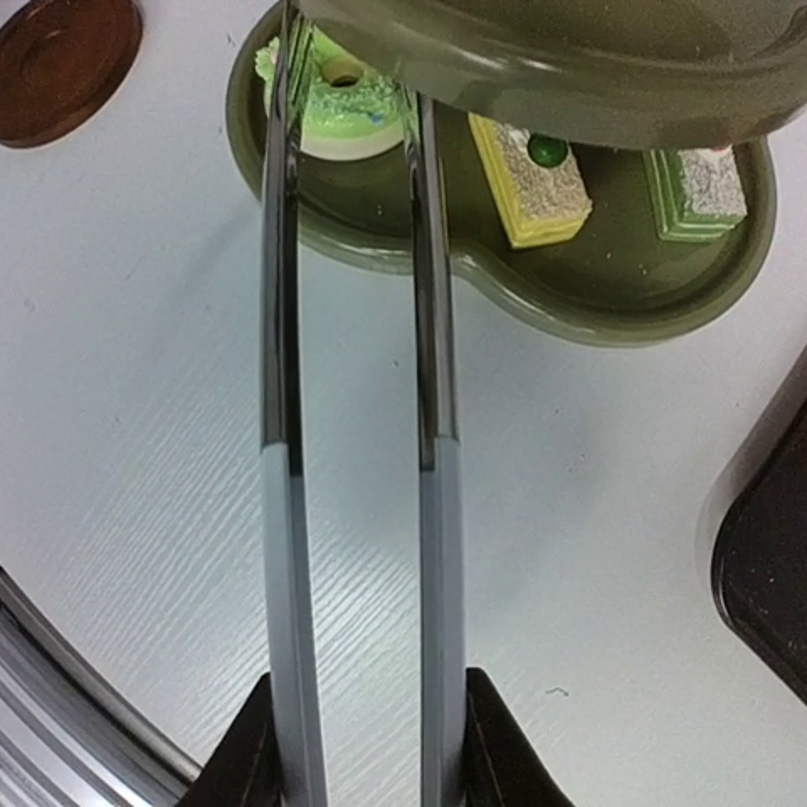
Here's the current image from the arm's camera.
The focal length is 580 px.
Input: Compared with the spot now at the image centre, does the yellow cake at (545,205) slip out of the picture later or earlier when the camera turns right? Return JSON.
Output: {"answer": "later"}
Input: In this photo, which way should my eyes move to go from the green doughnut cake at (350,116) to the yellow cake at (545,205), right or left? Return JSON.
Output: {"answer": "right"}
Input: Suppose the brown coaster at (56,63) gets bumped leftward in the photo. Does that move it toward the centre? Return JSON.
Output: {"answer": "no"}
